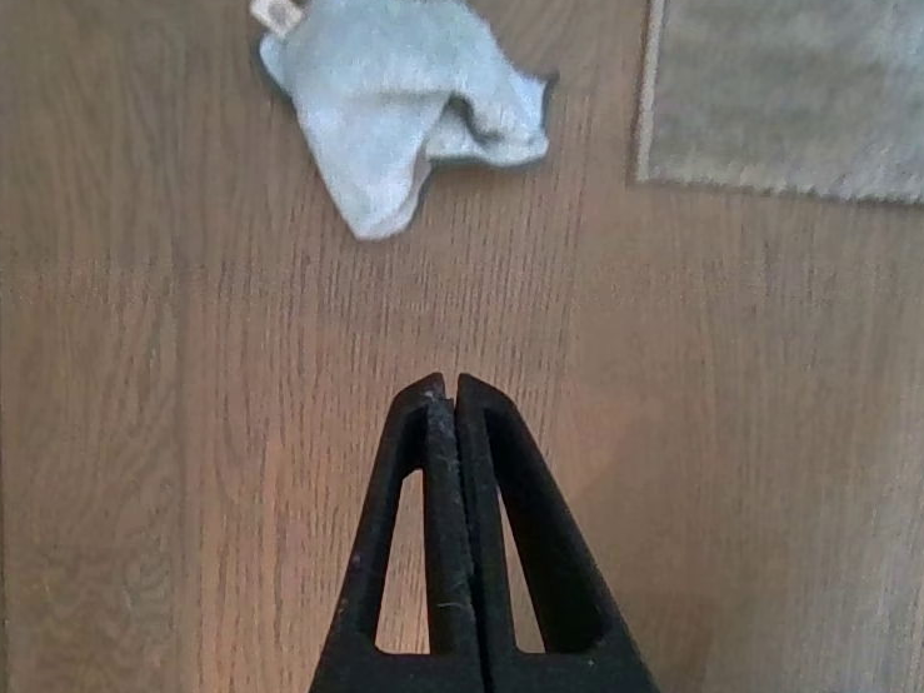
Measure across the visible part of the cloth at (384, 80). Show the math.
Physical span ~ 12.0 cm
Opposite edges: (299, 125), (489, 27)
Span in the image = sqrt((489 - 299)**2 + (125 - 27)**2) = 214 px
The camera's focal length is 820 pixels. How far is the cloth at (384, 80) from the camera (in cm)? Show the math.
Distance = focal length * physical span / span in the image = 820 * 12.0 / 214 = 46.0 cm
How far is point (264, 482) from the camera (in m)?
0.559
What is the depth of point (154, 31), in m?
0.498
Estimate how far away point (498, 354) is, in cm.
54.0
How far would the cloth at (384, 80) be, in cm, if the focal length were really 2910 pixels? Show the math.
Distance = focal length * physical span / span in the image = 2910 * 12.0 / 214 = 163.2 cm
